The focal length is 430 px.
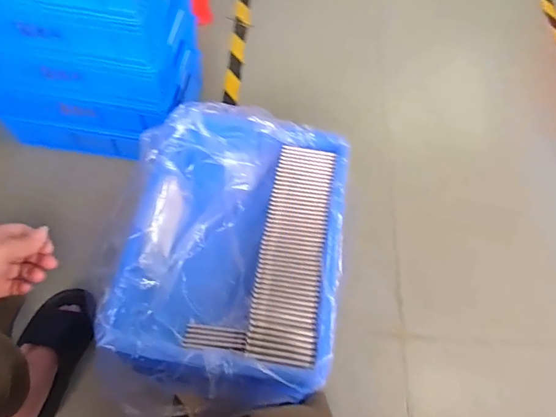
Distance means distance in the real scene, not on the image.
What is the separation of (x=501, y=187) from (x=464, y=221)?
0.184 metres

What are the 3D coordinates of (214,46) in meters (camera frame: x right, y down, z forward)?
(-0.177, -0.454, 1.210)

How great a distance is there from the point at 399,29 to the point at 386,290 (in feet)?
5.233

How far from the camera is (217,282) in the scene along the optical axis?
28.10 inches

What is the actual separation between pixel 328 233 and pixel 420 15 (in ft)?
5.784

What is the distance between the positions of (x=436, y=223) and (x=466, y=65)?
2.236 ft

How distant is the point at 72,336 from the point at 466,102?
1.634m

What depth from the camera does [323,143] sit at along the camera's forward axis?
0.744 meters

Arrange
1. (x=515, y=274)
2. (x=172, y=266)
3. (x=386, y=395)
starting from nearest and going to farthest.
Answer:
(x=172, y=266)
(x=386, y=395)
(x=515, y=274)

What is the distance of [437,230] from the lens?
173.3cm

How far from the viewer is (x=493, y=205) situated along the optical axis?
1548mm

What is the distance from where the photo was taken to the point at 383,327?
91.7 cm

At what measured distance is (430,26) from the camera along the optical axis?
1.995 m

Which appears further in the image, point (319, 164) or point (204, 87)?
point (204, 87)

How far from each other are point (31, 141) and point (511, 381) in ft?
4.681

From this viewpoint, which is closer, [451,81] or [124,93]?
[124,93]

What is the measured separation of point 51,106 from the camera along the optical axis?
3.101ft

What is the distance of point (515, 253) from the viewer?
55.86 inches

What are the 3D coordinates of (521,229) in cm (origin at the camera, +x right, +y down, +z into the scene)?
(80.1, 6.7, 141.3)

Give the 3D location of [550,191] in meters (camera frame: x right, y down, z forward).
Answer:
(0.845, -0.054, 1.331)

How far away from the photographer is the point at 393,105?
209.2cm

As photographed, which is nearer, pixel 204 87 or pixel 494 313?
pixel 204 87

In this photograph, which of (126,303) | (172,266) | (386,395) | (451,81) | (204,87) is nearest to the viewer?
(126,303)
